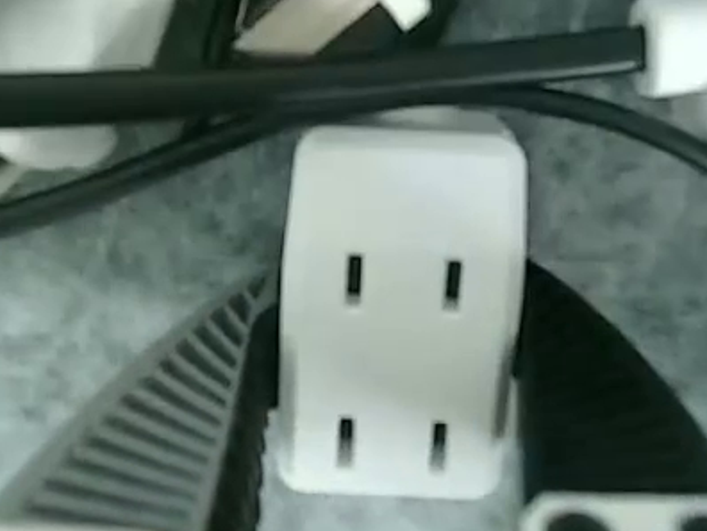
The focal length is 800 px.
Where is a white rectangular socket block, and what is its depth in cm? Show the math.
Pixel: (404, 251)
Endpoints: (394, 494), (410, 115)
Apparent span = sqrt((410 - 394)^2 + (494 - 115)^2) = 379 px
Actual span ≈ 5.2 cm
Depth = focal length * actual span / apparent span = 800 * 5.2 / 379 = 11.0 cm
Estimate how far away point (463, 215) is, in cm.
10.3
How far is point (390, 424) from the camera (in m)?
0.11
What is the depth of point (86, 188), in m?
0.11
